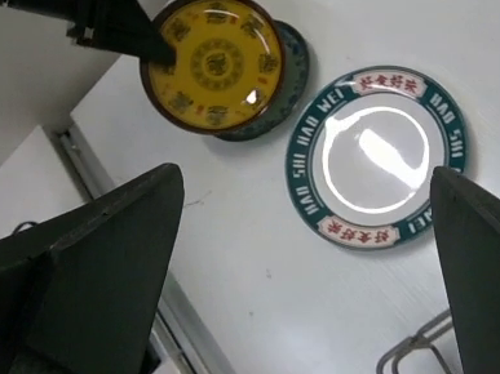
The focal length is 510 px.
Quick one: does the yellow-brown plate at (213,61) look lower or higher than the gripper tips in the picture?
higher
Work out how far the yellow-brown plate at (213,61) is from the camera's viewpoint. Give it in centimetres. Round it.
53
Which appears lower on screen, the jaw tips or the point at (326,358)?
the point at (326,358)
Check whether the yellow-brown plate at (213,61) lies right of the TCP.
no
